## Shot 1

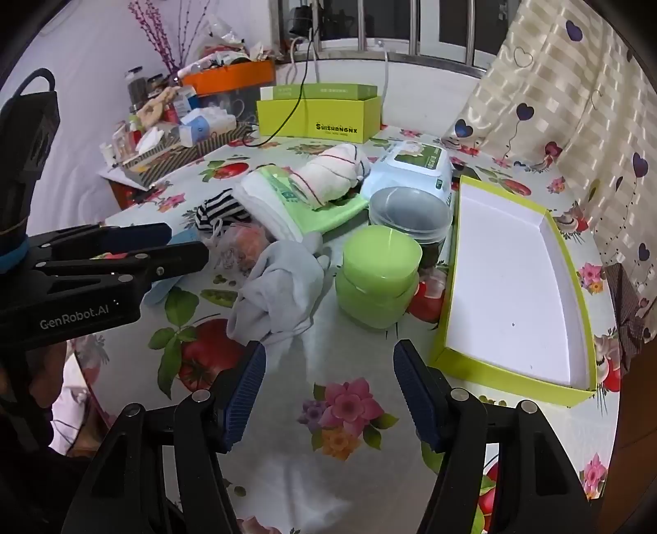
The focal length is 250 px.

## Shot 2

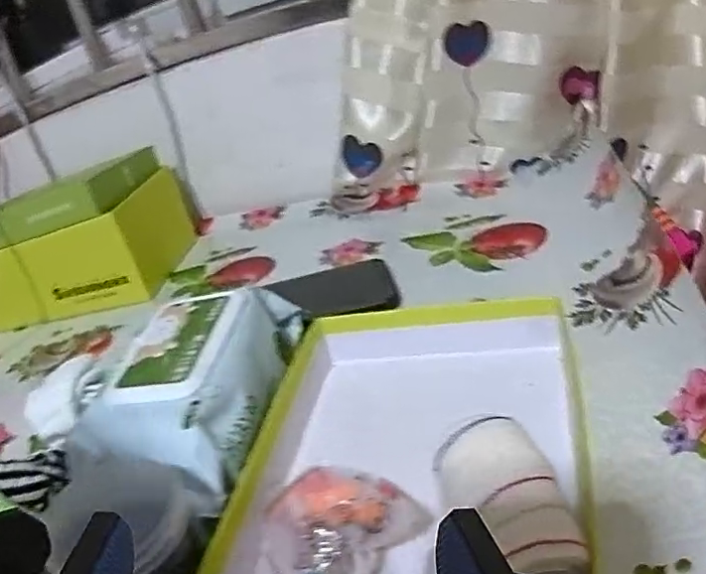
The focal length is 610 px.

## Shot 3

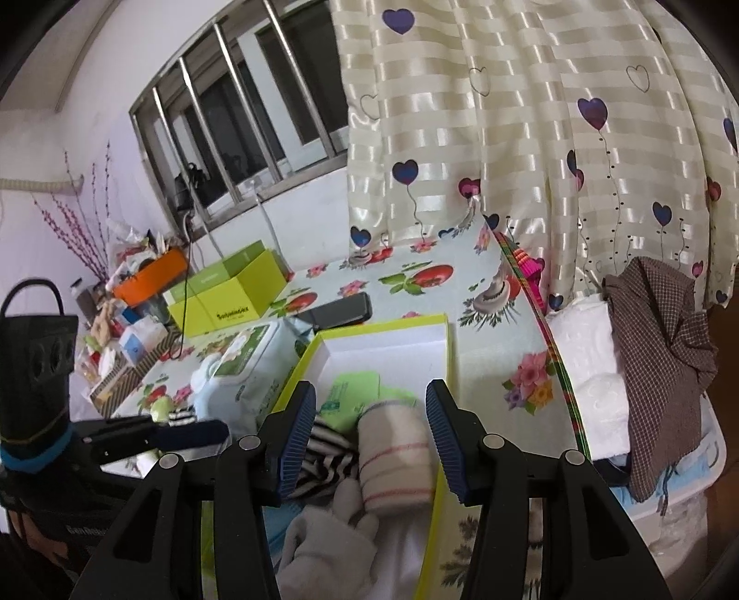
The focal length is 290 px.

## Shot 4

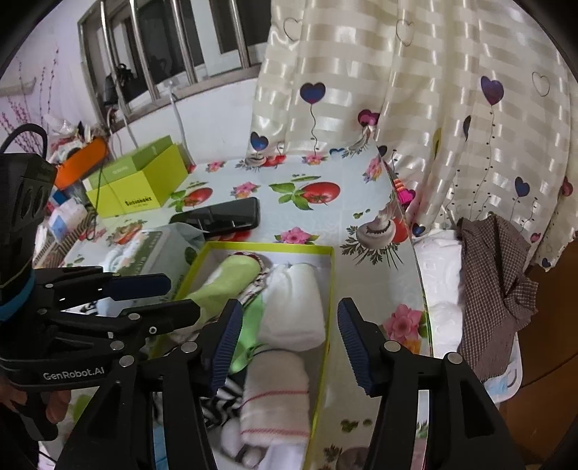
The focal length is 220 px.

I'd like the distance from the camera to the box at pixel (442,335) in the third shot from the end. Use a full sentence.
The box at pixel (442,335) in the third shot from the end appears at a camera distance of 0.368m.
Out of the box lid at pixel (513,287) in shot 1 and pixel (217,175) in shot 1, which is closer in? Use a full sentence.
Between the box lid at pixel (513,287) in shot 1 and pixel (217,175) in shot 1, the one more in the foreground is the box lid at pixel (513,287) in shot 1.
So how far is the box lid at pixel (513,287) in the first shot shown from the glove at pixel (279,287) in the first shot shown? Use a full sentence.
From the box lid at pixel (513,287) in the first shot shown to the glove at pixel (279,287) in the first shot shown it is 0.222m.
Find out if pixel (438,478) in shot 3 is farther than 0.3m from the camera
no
